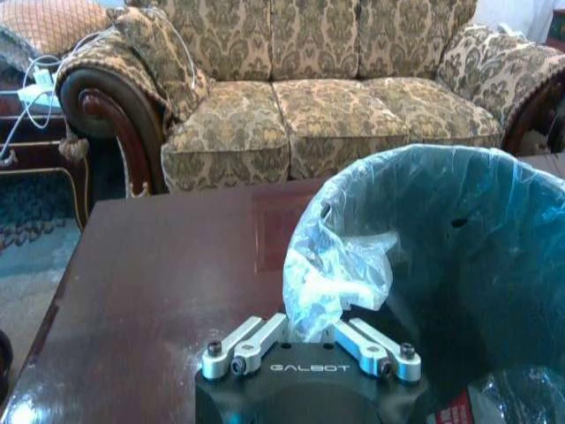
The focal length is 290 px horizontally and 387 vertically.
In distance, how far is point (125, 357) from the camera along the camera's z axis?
1.562ft

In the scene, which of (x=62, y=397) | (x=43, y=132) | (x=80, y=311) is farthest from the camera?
(x=43, y=132)

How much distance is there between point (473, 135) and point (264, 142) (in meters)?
0.99

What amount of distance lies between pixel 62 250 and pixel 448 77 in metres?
2.21

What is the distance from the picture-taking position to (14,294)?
46.84 inches

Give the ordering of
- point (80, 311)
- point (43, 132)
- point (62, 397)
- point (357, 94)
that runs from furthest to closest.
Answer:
1. point (357, 94)
2. point (43, 132)
3. point (80, 311)
4. point (62, 397)

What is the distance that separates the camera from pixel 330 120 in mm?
1250

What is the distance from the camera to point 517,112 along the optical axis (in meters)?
1.36

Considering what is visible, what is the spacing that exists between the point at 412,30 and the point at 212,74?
3.873 feet

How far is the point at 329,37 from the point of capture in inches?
64.03

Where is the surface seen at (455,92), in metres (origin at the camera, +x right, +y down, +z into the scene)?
(0.995, -0.535, 1.670)

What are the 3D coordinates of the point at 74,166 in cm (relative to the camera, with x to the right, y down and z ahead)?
(-88.0, -14.7, 118.0)

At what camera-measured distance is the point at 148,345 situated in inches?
19.39

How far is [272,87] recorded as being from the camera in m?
1.54

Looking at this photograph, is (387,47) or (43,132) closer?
(43,132)

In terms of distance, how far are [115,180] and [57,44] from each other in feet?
1.59

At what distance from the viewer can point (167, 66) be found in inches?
46.60

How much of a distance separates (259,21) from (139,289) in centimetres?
131.5

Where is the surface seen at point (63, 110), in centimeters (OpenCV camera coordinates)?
(-81.6, -28.2, 103.7)

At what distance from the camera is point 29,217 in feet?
4.53

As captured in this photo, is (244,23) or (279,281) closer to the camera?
(279,281)

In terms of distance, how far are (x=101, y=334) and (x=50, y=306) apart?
0.13 metres

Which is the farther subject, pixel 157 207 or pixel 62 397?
pixel 157 207
